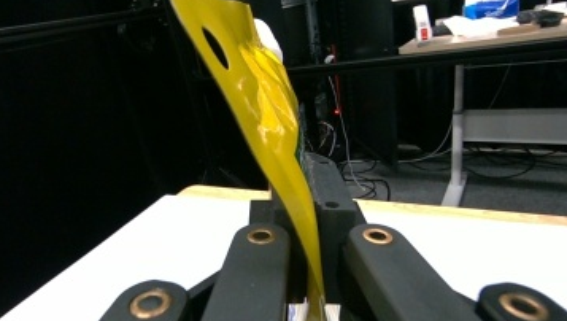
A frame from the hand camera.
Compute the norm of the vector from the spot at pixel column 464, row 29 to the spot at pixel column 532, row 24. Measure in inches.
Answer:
~7.2 in
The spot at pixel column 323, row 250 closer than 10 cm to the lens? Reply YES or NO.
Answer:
YES
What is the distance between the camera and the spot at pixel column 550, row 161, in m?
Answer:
It's about 1.731 m away.
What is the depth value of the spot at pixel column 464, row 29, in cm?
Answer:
116.1 cm, roughly.
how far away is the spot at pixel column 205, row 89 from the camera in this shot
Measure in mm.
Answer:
Looks like 1505 mm.
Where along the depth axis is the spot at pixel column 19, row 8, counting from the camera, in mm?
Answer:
I'd estimate 970 mm.
